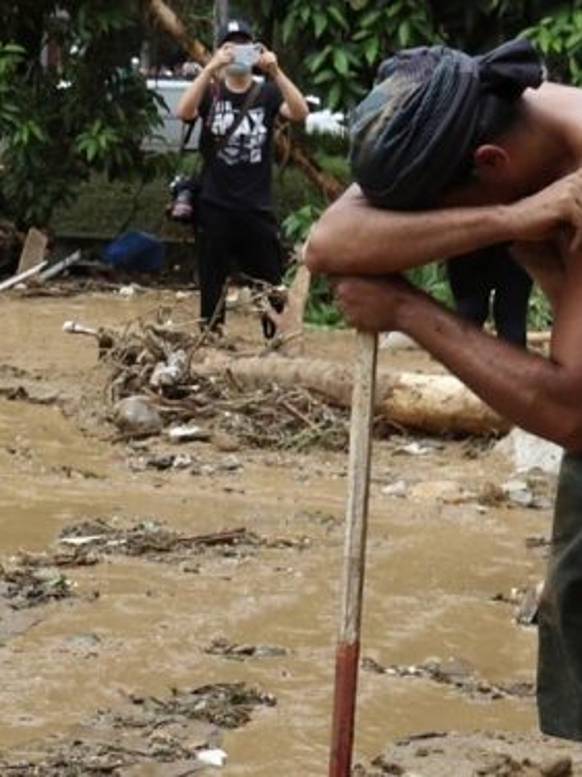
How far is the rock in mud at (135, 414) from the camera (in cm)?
1007.8
